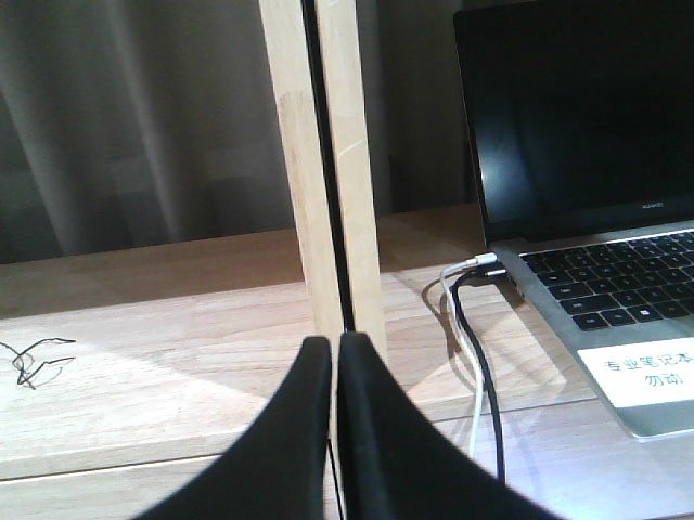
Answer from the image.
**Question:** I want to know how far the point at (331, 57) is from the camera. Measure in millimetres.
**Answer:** 252 millimetres

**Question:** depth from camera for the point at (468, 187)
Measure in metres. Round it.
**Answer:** 0.67 metres

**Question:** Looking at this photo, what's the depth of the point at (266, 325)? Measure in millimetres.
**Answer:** 434 millimetres

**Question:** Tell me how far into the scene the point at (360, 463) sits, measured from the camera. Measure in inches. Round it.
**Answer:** 3 inches

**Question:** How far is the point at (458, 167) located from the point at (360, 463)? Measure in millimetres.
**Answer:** 619 millimetres

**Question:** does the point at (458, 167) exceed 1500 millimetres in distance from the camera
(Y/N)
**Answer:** N

